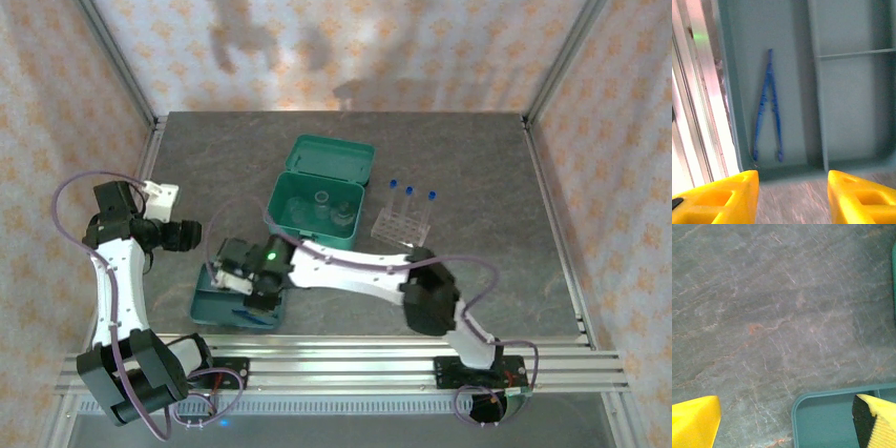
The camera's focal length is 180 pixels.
<question>What's the approach-axis offset to the blue tweezers seen at column 777, row 115 from the fingertips? Tell me briefly.</question>
<answer>9.2 cm.</answer>
<question>Tell me which way, left or right, the TCP should go for the blue tweezers seen at column 777, row 115. Tell me briefly.</question>
<answer>Hmm, left.</answer>
